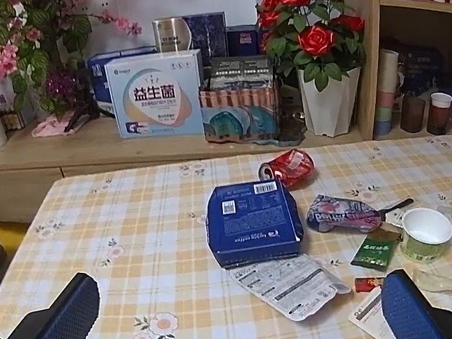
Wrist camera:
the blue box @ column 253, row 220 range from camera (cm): 53.9
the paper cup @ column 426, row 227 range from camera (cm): 50.1
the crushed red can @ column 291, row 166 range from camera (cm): 69.0
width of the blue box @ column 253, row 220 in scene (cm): 14.2
